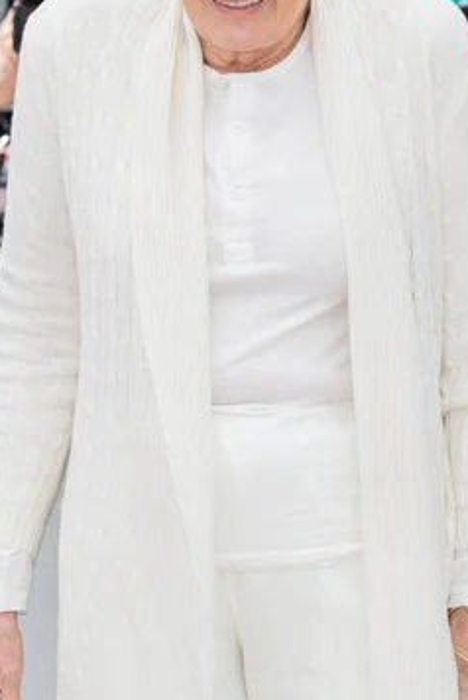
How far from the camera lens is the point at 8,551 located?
88.6 inches

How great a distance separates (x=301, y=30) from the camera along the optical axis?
2.21 metres

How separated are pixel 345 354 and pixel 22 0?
1777 millimetres

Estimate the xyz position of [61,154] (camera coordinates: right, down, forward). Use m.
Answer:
(-0.20, -0.23, 2.16)

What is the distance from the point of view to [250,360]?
2114mm

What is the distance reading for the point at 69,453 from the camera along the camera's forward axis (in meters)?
2.28

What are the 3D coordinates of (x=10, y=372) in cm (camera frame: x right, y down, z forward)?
(-27, 3, 223)

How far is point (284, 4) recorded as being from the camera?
2.12 m

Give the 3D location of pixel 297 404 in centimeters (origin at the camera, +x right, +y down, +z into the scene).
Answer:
(7, 6, 213)

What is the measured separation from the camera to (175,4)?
219cm

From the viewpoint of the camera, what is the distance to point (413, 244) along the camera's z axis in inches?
83.0

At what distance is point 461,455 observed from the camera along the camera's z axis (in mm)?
2176

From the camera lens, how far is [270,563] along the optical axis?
7.00 feet

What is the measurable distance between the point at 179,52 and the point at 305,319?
1.15ft
